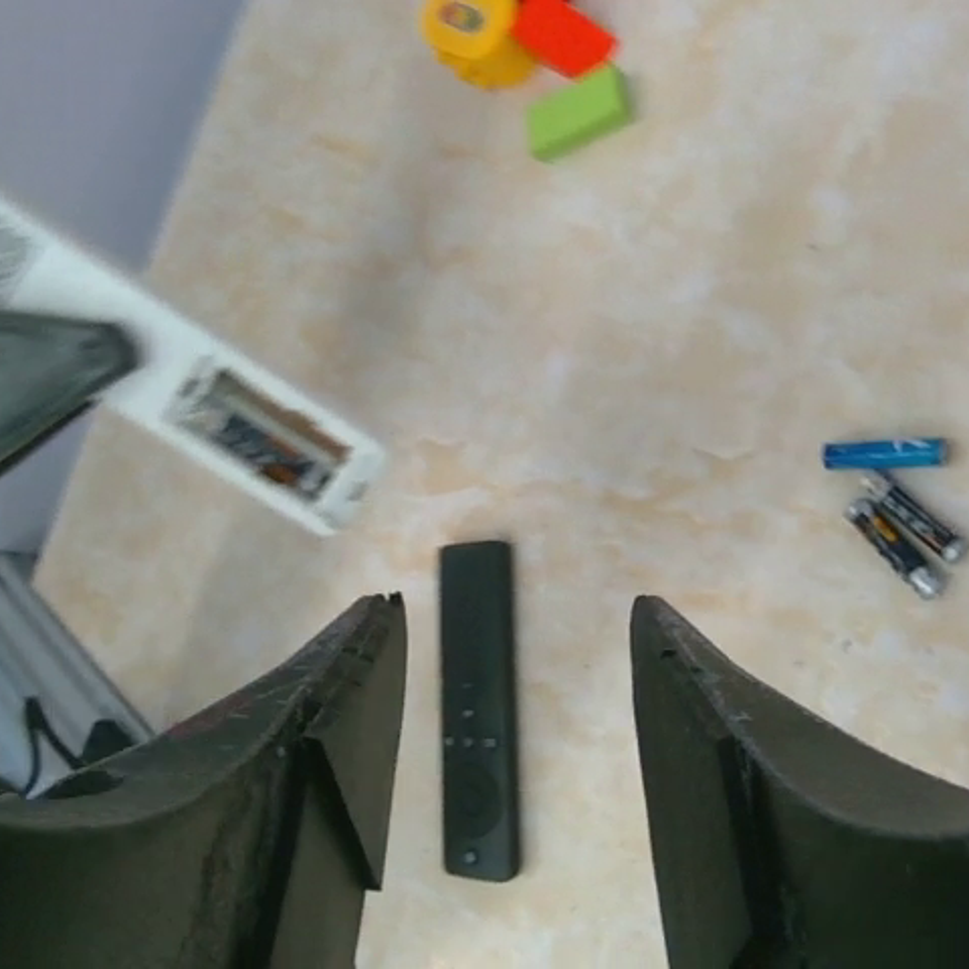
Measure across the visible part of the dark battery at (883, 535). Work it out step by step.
Actual size: about 4.3 cm
Opposite edges: (853, 503), (938, 594)
Size in pixels = sqrt((938 - 853)^2 + (594 - 503)^2) = 125 px
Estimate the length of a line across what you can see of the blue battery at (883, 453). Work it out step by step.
Actual size: about 4.3 cm
Opposite edges: (822, 456), (947, 451)
Size in pixels = sqrt((947 - 822)^2 + (456 - 451)^2) = 125 px
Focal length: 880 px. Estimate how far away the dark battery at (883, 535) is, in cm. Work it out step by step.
Distance from the camera = focal length * actual size / size in pixels = 880 * 4.3 / 125 = 30.3 cm
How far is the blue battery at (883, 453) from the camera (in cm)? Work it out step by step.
Distance from the camera = focal length * actual size / size in pixels = 880 * 4.3 / 125 = 30.3 cm
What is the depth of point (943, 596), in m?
0.305
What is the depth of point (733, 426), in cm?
35.6
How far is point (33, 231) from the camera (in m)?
0.235
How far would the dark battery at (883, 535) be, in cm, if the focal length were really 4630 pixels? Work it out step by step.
Distance from the camera = focal length * actual size / size in pixels = 4630 * 4.3 / 125 = 159.3 cm
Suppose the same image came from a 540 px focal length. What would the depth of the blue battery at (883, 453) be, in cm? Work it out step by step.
Distance from the camera = focal length * actual size / size in pixels = 540 * 4.3 / 125 = 18.6 cm
